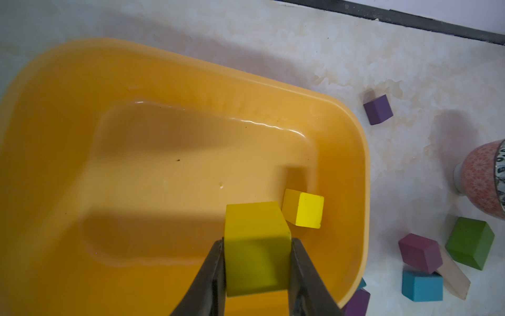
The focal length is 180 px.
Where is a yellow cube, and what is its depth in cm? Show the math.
Pixel: (255, 224)
Endpoints: (224, 250), (291, 248)
Size in the image = sqrt((291 - 224)**2 + (250 - 248)**2) = 67 px
Physical size ~ 3.0 cm
Distance from the camera = focal length * physical size / size in the image = 180 * 3.0 / 67 = 8.1 cm
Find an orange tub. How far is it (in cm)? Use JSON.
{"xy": [169, 65], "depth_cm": 11.7}
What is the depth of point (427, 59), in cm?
31.0
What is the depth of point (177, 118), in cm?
17.0
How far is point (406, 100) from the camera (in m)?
0.283
